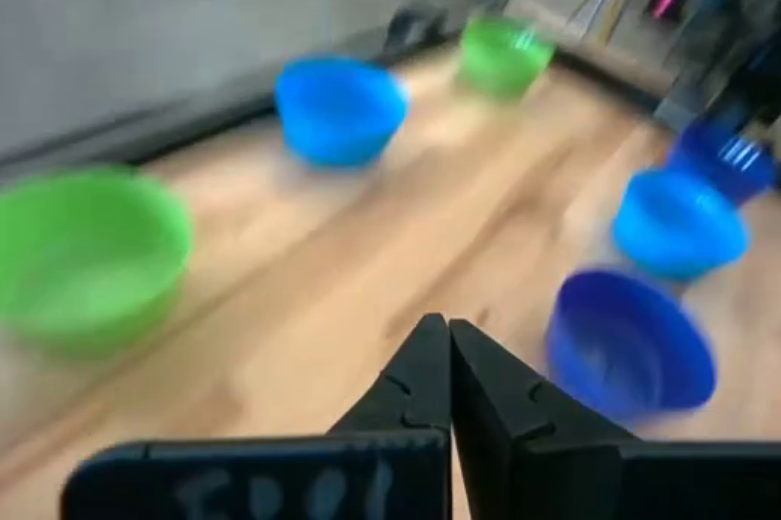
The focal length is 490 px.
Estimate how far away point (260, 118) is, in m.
0.407
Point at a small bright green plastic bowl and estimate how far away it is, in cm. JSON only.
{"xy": [67, 250], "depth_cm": 29.5}
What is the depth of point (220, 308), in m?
0.295
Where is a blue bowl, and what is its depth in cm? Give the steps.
Location: (341, 104)
Edge pixels: (278, 112), (406, 112)
Size in the image = 406 - 278 = 128 px
Real size ≈ 10.5 cm
Depth = focal length · real size / size in the image = 490 · 10.5 / 128 = 40.2 cm
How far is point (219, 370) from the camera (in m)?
0.271
